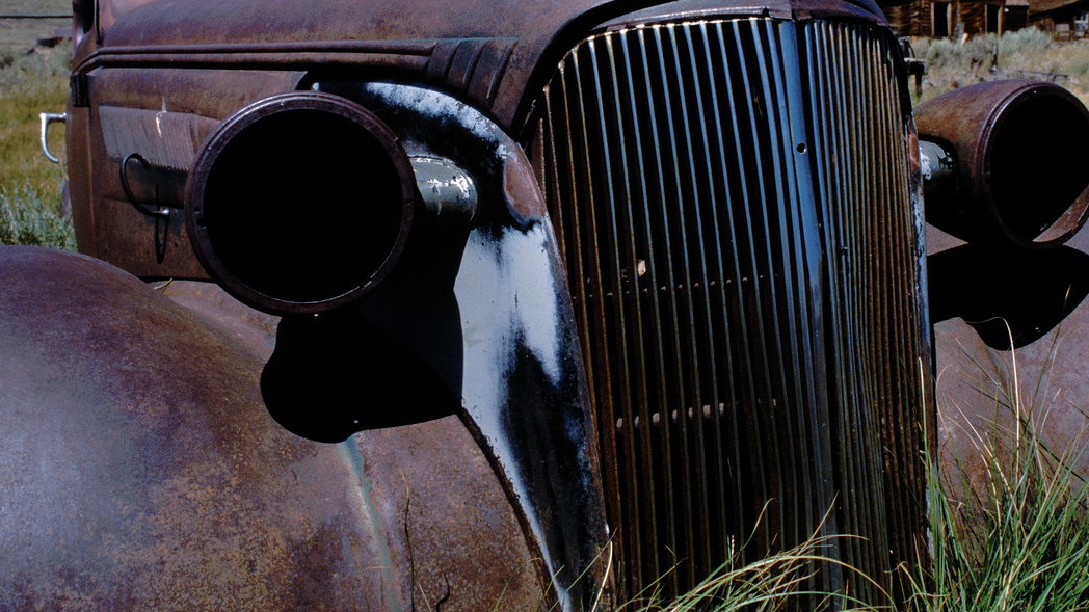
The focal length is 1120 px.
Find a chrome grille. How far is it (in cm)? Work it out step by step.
Pixel: (745, 292)
Edge pixels: (705, 24), (779, 546)
Size in pixels = √((779 − 705)² + (546 − 24)²) = 527 px
Actual size ≈ 71.8 cm
Distance from the camera = focal length × actual size / size in pixels = 1120 × 71.8 / 527 = 152.6 cm
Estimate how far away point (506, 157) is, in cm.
153.0
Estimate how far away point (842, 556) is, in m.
1.552
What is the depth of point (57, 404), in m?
1.481
